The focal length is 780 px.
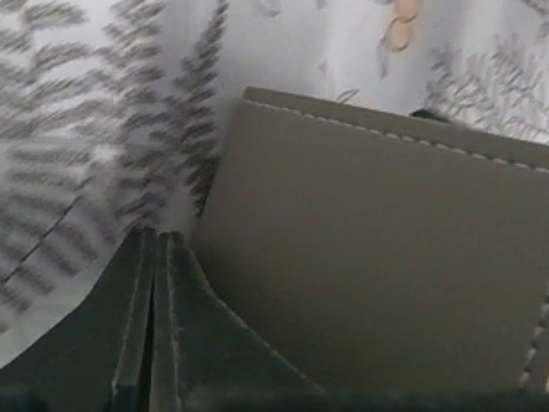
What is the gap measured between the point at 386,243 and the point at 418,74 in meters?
0.090

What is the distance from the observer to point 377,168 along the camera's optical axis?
12.5 cm

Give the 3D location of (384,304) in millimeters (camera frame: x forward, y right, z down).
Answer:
(117, 15, 14)

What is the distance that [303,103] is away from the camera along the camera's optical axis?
0.144 meters

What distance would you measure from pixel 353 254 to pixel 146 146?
1.81 inches

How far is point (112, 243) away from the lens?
14.6 cm

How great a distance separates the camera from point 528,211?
0.104 meters

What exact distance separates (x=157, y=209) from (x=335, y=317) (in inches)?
1.79

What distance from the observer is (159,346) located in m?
0.091

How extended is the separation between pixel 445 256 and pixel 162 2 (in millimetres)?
68

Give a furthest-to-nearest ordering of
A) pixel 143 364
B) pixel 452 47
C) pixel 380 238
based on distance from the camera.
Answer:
pixel 452 47
pixel 380 238
pixel 143 364

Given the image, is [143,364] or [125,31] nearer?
[143,364]

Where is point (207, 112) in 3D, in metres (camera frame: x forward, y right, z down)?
(0.154, -0.014, -0.019)

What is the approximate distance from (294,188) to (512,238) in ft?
0.144

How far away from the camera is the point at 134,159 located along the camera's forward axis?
0.471 ft

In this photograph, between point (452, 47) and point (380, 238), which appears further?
point (452, 47)

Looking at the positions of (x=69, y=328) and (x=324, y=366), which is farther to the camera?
(x=324, y=366)

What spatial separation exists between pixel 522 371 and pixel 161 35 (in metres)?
0.083

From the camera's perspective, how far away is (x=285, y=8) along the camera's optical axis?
0.529 ft

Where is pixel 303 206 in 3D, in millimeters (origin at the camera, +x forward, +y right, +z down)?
(136, 4, 0)

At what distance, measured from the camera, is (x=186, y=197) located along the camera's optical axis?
0.510ft

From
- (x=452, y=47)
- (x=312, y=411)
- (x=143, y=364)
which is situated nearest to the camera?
(x=312, y=411)

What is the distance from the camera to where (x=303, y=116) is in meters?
0.142
